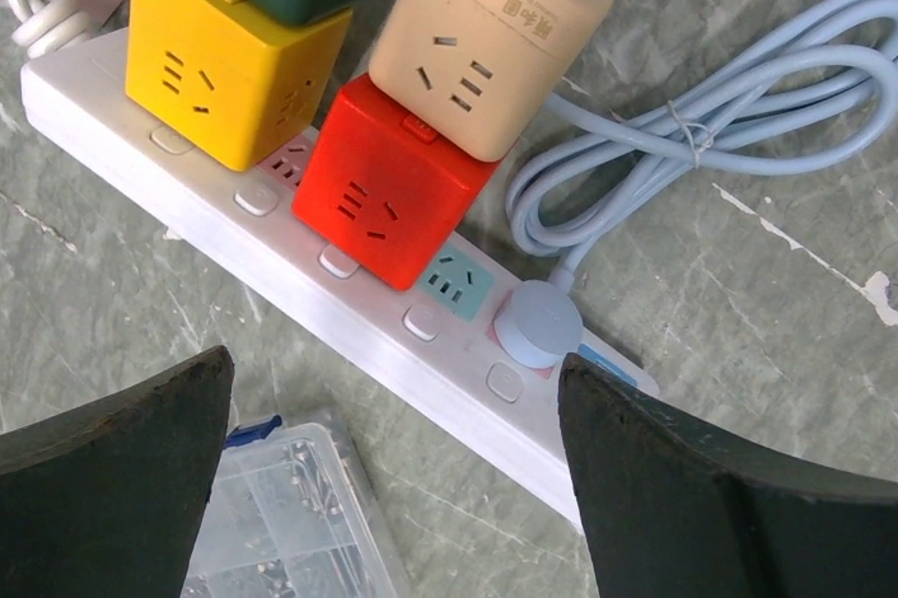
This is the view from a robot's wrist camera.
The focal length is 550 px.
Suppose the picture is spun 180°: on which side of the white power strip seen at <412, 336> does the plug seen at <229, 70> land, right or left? right
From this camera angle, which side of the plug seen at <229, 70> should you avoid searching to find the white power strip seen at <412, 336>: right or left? left
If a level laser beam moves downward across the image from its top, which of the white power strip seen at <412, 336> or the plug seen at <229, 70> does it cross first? the plug
